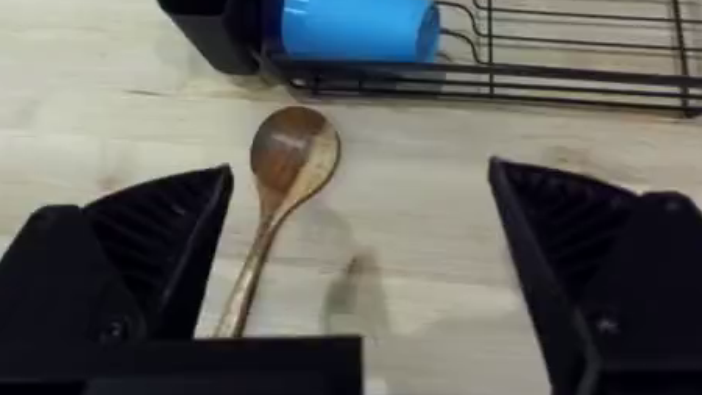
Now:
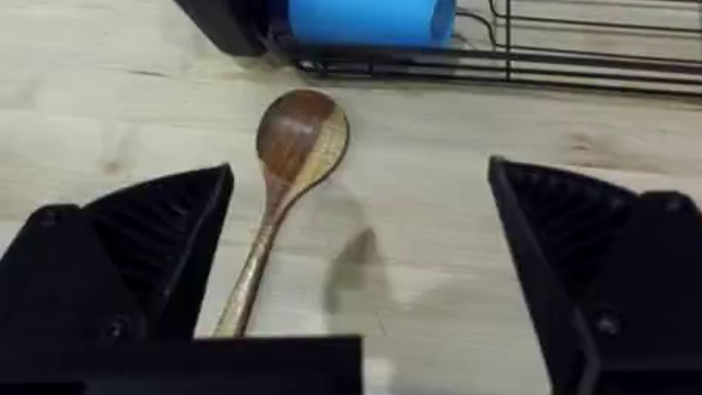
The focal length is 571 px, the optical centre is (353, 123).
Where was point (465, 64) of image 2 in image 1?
[451, 80]
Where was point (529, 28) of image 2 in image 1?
[510, 47]
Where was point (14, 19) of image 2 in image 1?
[13, 42]
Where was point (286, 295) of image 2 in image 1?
[280, 306]
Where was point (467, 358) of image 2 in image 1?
[458, 364]
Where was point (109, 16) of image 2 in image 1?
[107, 38]
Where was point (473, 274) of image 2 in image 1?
[462, 282]
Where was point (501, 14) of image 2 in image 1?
[483, 34]
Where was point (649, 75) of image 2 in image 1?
[625, 90]
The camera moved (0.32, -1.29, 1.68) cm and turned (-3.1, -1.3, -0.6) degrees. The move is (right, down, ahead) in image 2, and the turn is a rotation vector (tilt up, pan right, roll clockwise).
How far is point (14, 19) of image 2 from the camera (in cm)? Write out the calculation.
Match in image 1: (13, 42)
Lens distortion: small
Corrected for the turn = (13, 42) rotated by (3.1, 1.3, 0.6) degrees = (28, 8)
Parallax in x = 28 - 14 = 14 px
Pixels from centre = 28 - 353 = -325 px
Depth = (focal length × move right - pixels from centre × move ahead) / parallax = (571 × 0.32 - (-325) × 1.68) / 14 = (182.72 - (-546)) / 14 = 728.72 / 14 = 52.1 cm
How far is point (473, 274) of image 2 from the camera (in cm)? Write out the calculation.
Match in image 1: (462, 282)
Lens distortion: small
Corrected for the turn = (462, 282) rotated by (3.1, 1.3, 0.6) degrees = (472, 251)
Parallax in y = 251 - 274 = -23 px
Pixels from centre = 251 - 123 = 128 px
Depth = (focal length × move down - pixels from centre × move ahead) / parallax = (571 × (-1.29) - 128 × 1.68) / (-23) = (-736.59 - 215.04) / (-23) = -951.63 / (-23) = 41.4 cm
